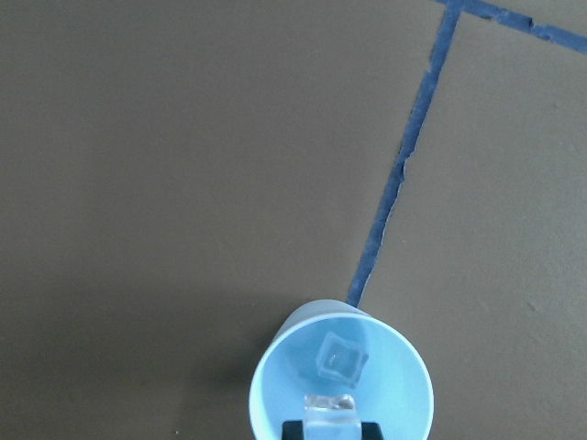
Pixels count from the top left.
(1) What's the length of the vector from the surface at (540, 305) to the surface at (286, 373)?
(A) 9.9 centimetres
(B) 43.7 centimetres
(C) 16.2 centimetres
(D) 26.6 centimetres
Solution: C
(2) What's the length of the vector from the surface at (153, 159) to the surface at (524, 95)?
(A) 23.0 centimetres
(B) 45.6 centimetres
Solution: A
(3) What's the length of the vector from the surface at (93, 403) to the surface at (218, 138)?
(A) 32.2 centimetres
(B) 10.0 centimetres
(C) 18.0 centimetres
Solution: C
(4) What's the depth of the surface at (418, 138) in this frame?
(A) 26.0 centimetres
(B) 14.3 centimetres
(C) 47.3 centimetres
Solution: A
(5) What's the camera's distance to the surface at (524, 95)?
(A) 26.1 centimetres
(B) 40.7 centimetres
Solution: A
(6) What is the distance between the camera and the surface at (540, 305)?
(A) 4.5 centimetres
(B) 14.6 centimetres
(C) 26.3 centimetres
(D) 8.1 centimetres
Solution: C
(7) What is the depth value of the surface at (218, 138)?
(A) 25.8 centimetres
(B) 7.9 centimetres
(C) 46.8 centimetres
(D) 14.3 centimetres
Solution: A
